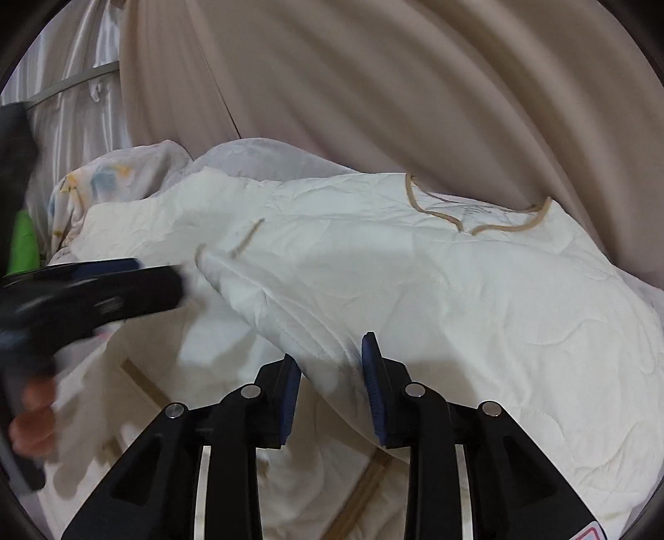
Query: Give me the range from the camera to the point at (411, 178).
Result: approx. 29.9 cm
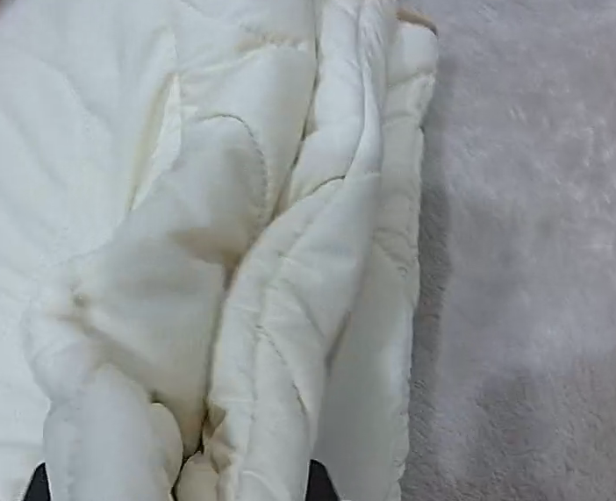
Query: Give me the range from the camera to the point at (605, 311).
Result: approx. 14.2 cm
